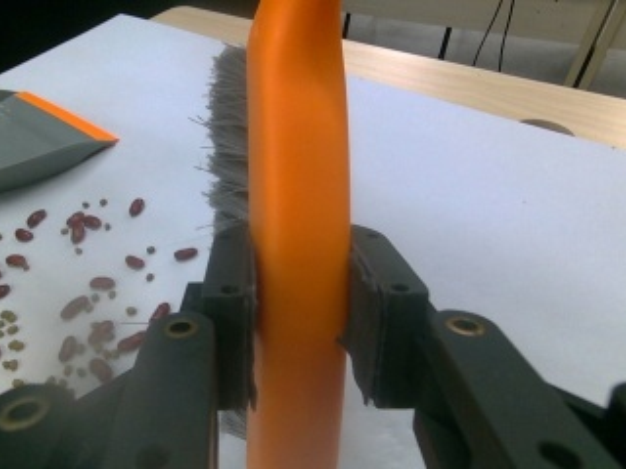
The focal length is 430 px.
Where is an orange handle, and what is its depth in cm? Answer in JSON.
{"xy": [300, 178], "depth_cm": 8.4}
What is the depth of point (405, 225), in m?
0.266
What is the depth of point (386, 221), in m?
0.270
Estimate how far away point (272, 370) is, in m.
0.091
